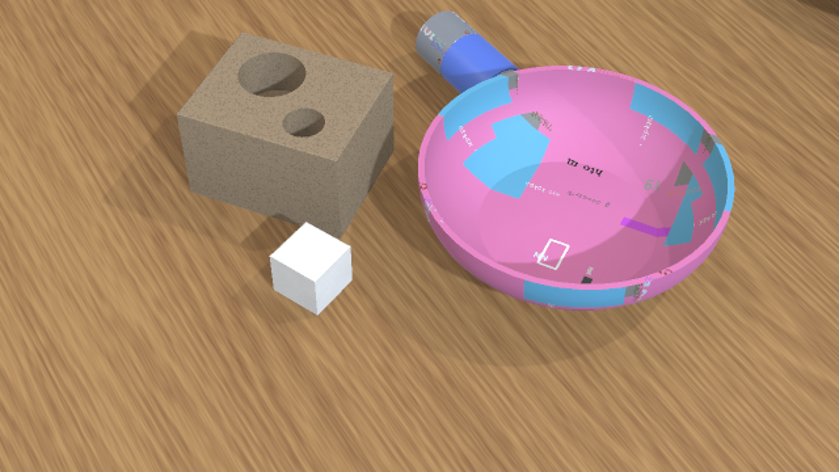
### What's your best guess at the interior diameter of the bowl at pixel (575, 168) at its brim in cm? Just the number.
12.1

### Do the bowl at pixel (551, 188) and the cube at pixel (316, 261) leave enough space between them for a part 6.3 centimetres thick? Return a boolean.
False

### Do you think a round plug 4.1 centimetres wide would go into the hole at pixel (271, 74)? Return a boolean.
False

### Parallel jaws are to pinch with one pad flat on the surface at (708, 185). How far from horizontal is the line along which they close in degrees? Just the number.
26

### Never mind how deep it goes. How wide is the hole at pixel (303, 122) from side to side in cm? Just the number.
1.7

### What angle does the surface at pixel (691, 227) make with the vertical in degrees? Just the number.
48

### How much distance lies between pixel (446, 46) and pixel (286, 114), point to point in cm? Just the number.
10.1

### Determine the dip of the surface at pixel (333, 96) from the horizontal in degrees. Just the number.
0

